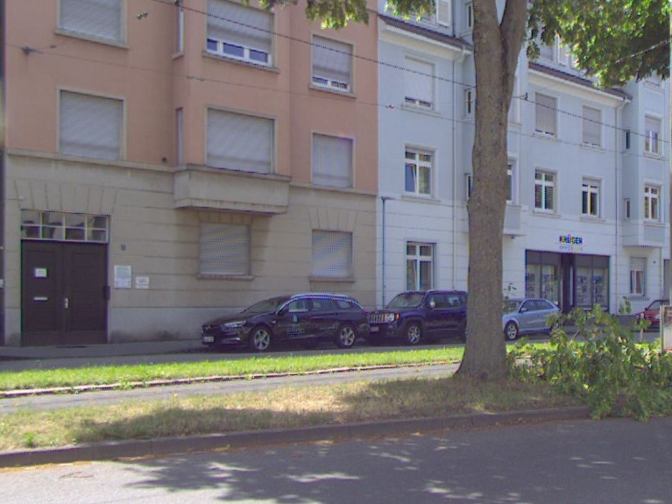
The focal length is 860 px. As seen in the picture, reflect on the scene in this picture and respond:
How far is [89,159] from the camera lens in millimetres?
23913

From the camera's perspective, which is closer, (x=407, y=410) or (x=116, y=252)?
(x=407, y=410)

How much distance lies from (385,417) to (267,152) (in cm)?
1882

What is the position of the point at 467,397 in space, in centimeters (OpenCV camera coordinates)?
(155, 164, 998)

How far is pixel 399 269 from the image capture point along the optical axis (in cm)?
3146

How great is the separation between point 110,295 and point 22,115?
5056mm

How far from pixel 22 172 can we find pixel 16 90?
201 cm

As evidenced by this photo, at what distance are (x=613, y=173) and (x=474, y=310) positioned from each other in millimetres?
32129

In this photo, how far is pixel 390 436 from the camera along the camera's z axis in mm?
8464

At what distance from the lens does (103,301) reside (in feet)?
79.6

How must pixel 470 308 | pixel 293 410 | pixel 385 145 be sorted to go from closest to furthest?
pixel 293 410 → pixel 470 308 → pixel 385 145

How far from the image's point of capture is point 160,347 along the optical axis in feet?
74.0

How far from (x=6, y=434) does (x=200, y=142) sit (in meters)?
18.3

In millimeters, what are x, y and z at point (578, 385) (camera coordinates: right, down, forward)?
(3147, 1657, 10910)

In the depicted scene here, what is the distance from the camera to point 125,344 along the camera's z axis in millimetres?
23446

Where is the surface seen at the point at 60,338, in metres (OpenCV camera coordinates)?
(-7.33, 2.24, 23.59)

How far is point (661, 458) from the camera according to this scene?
7378 mm

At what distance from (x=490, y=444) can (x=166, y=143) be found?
19.3 meters

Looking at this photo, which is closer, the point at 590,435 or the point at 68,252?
the point at 590,435

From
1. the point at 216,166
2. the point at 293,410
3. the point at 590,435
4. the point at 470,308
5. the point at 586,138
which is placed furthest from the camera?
the point at 586,138

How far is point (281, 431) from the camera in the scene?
8.32 m

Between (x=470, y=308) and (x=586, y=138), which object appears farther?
(x=586, y=138)

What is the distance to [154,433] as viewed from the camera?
7878 millimetres
